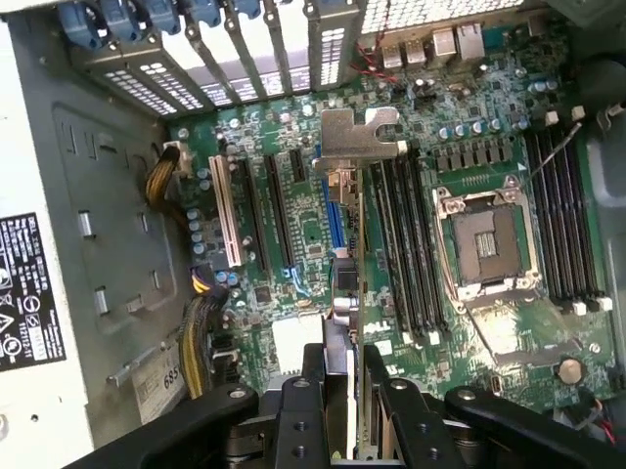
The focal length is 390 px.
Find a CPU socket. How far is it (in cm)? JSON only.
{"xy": [485, 239], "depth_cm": 30.4}
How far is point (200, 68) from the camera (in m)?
0.228
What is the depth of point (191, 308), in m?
0.232
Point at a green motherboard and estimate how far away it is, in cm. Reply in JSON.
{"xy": [494, 103], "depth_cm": 30.0}
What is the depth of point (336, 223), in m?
0.302
